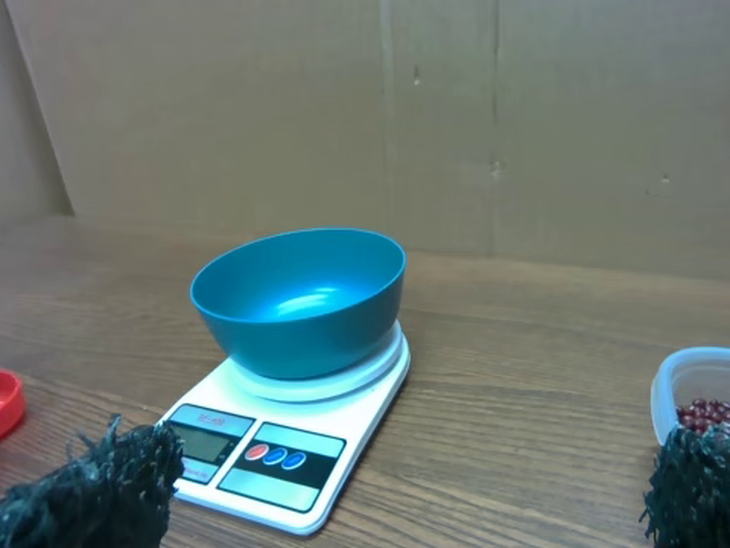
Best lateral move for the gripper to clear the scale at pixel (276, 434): right.
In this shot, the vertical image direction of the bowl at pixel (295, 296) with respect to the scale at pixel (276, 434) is up.
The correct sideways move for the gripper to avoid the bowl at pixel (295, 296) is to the right.
